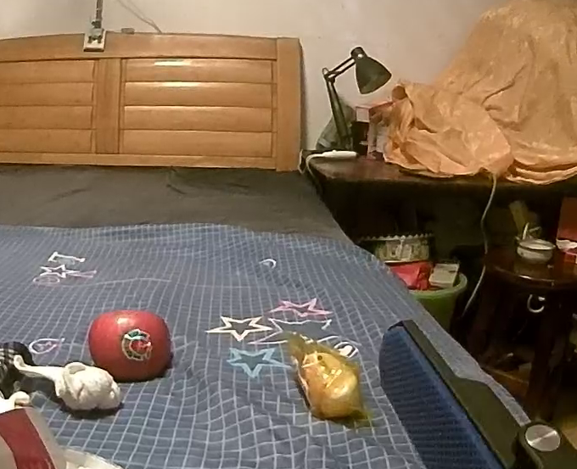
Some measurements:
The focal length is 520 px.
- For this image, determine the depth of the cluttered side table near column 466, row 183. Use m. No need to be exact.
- 1.6 m
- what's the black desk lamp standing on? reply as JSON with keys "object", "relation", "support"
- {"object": "black desk lamp", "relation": "on", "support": "dark table"}
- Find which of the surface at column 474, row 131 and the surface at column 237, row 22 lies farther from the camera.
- The surface at column 237, row 22
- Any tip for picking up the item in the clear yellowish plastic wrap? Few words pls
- Grip gently around the middle
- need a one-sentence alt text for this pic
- A bedroom with a few small items lying on a blue checked bedspread in front of a wooden headboard.
